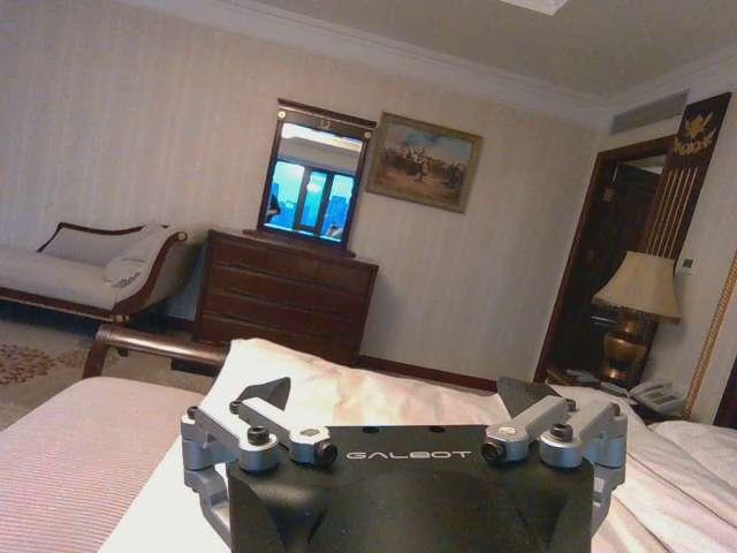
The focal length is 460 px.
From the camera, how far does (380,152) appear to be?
335.7 cm

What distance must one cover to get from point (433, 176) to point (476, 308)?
1079 millimetres

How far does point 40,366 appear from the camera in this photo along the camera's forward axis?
235.7 cm

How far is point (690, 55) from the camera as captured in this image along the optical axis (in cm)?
253.7

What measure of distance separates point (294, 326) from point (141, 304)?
36.86 inches

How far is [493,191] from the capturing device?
3.48 m

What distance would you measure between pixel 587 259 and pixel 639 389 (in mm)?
1491

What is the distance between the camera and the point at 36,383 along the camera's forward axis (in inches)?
86.63

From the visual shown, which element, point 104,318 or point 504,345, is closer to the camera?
point 104,318

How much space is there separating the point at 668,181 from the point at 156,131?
3.34m

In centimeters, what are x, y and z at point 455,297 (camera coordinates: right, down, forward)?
(67.4, 12.9, 357.7)

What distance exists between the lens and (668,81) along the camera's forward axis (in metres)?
2.80

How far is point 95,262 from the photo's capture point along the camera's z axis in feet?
10.37

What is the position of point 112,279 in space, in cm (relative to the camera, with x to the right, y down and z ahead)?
(-159.9, -1.2, 280.9)

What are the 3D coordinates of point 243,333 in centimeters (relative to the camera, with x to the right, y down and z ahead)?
(-83.6, 34.6, 301.3)

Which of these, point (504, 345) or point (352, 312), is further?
point (504, 345)

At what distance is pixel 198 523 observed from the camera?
0.72 metres

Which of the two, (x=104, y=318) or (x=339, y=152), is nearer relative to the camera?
(x=104, y=318)

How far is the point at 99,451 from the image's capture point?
1.12 metres

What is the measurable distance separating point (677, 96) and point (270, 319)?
290.0cm

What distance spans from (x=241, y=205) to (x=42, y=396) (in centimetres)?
174.9
